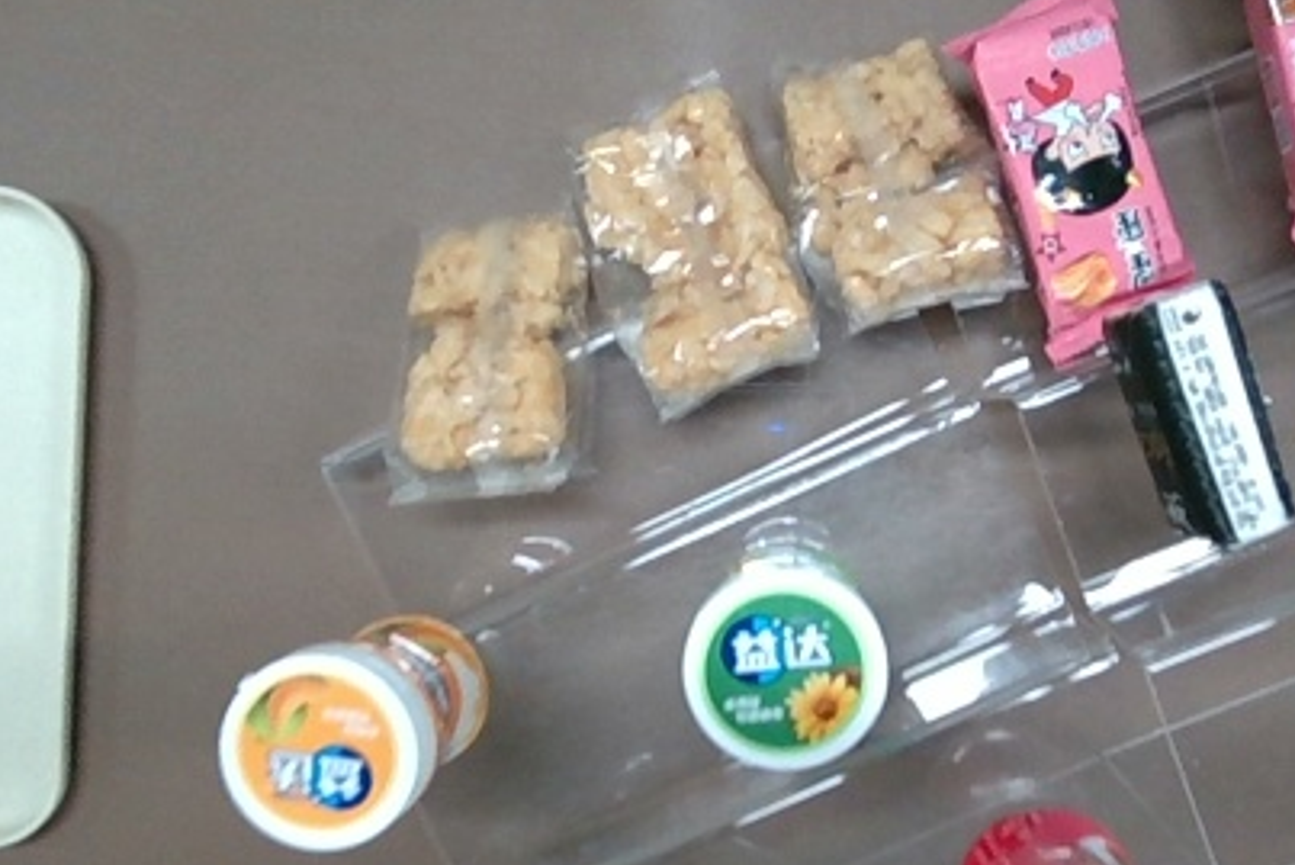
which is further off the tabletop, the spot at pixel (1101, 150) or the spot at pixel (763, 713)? the spot at pixel (763, 713)
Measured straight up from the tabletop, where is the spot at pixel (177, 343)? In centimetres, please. roughly 0.0 cm
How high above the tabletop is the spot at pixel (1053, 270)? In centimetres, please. roughly 6.4 cm
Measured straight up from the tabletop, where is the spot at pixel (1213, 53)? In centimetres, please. roughly 0.0 cm
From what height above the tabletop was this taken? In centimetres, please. roughly 49.6 cm
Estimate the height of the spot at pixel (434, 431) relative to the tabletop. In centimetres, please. roughly 5.4 cm
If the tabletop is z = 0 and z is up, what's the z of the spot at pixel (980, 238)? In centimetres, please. roughly 5.9 cm
